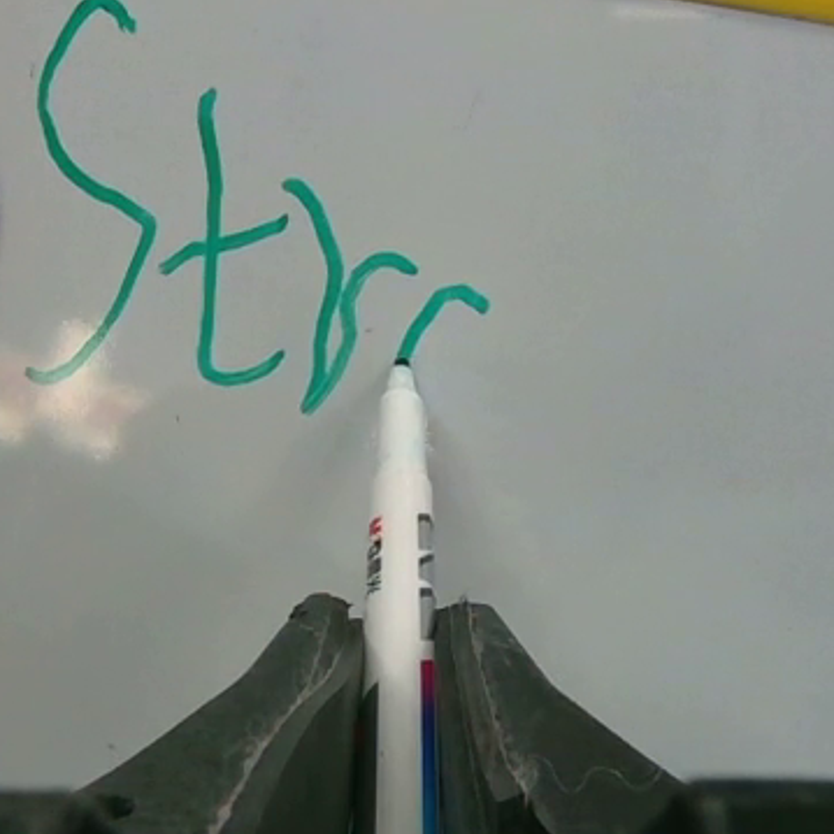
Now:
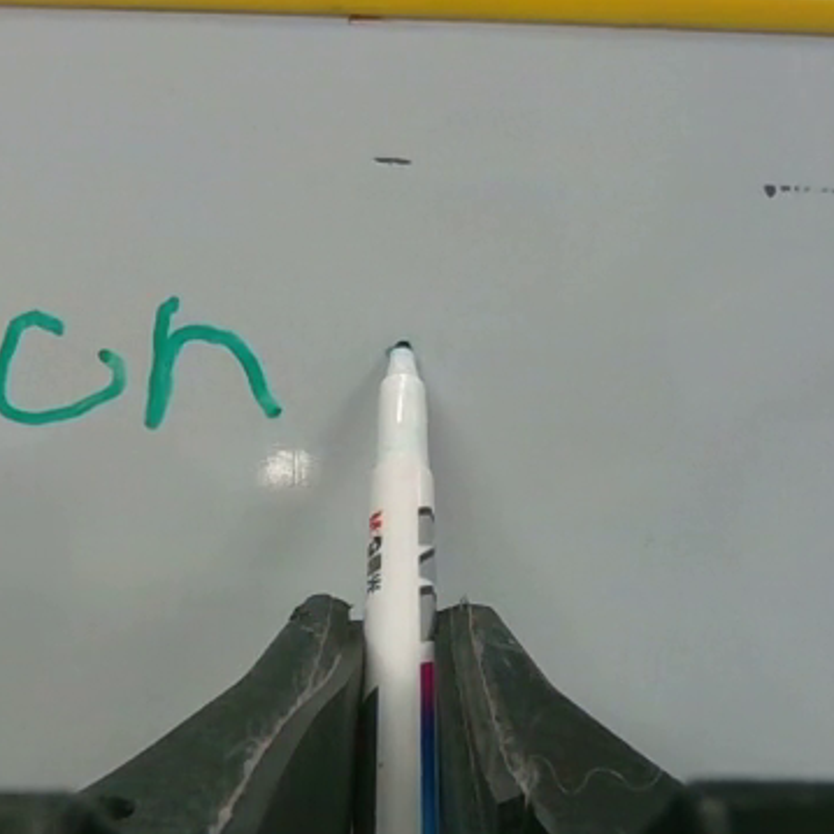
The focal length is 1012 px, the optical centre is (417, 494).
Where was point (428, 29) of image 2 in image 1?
out of view
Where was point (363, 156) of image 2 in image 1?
out of view
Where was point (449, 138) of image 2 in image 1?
out of view
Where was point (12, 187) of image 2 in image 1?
[474, 157]
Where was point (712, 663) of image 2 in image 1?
out of view
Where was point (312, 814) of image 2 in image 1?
on the gripper
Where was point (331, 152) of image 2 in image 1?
[815, 173]
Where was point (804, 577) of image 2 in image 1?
out of view
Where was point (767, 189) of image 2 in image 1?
out of view
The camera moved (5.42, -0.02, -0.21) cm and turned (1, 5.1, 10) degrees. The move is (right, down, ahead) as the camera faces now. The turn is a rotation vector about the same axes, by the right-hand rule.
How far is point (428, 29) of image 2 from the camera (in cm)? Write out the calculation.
Same point in image 1: out of view, so can't triangulate
Depth by eye ≈ 16.1 cm
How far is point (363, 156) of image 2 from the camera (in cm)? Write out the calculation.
Same point in image 1: out of view, so can't triangulate
Depth by eye ≈ 16.9 cm
